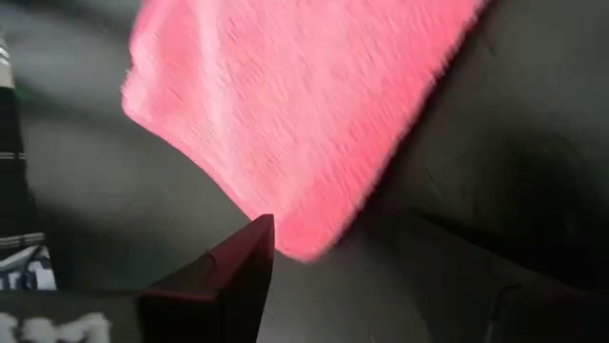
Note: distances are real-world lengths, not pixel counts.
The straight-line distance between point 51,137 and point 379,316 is 0.35m.
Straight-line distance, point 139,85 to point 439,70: 0.16m.
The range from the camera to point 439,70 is 0.10m.
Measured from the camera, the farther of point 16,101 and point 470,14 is point 16,101.
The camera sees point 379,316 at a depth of 0.12m.
